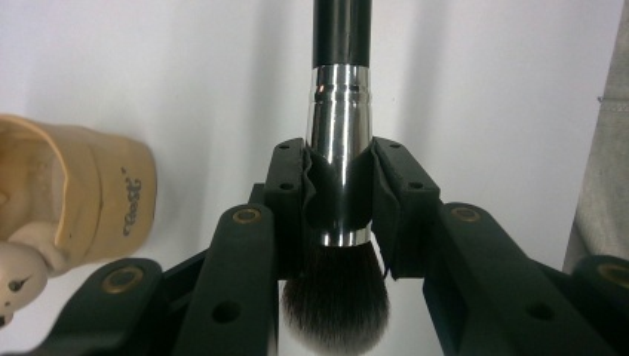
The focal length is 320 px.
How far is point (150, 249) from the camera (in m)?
0.22
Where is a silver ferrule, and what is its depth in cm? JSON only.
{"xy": [338, 116], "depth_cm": 8.4}
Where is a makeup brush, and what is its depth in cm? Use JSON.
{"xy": [334, 300], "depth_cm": 8.7}
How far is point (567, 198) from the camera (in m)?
0.20
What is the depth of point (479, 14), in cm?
19.7
